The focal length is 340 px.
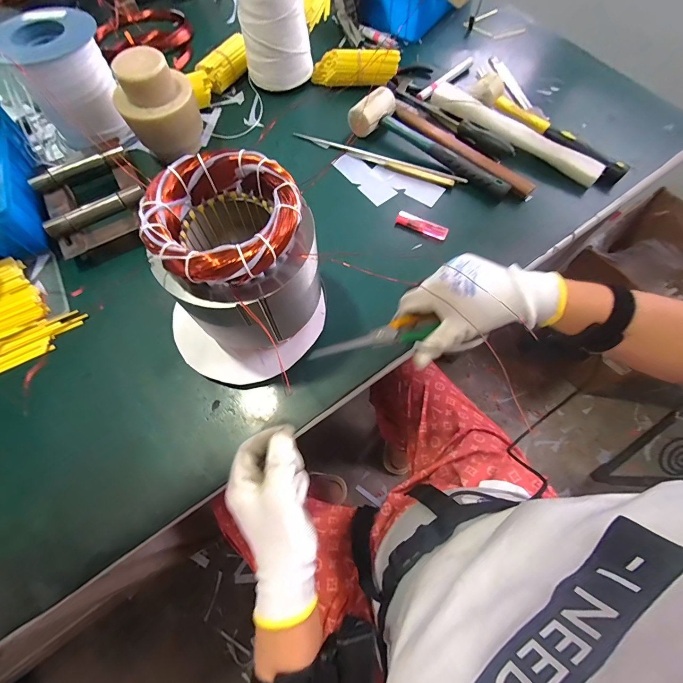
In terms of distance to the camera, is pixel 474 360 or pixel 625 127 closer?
pixel 625 127

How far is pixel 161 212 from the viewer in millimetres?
292

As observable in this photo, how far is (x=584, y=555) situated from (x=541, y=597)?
3.9cm

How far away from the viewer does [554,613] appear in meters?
0.200

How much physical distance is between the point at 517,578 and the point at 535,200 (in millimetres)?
541

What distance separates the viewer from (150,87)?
1.559 ft

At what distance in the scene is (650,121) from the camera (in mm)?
629

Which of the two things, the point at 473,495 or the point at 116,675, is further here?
the point at 116,675

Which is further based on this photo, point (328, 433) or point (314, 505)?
point (328, 433)

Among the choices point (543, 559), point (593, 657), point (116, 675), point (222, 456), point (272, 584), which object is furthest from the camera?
point (116, 675)

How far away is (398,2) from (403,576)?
3.127ft

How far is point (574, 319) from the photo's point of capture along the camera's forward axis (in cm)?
32.7

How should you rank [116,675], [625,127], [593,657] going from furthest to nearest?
1. [116,675]
2. [625,127]
3. [593,657]

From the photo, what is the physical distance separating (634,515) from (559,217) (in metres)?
0.506

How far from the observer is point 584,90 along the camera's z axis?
2.212 ft

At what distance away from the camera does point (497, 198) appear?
53.1 centimetres

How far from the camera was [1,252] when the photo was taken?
462mm

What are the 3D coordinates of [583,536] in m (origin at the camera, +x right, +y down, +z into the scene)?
(0.162, 0.130, 0.226)

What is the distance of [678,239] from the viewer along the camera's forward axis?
1033 mm

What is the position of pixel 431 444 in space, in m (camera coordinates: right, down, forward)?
(0.164, 0.187, 0.614)

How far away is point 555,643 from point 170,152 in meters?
0.713

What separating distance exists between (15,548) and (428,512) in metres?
0.451

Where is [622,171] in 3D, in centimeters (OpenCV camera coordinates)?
(44.9, -27.1, 54.1)
